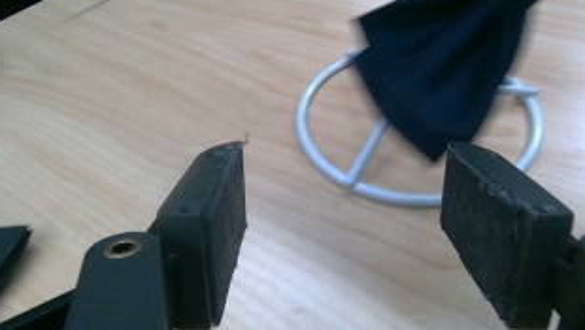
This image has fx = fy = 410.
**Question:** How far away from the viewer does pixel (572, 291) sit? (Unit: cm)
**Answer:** 6.5 cm

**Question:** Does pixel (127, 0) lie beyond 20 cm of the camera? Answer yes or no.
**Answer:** yes

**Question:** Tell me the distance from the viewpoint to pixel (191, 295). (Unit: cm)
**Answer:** 7.4 cm

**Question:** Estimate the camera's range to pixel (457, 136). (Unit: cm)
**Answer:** 14.8 cm

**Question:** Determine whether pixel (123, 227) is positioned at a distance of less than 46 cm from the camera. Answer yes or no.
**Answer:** yes

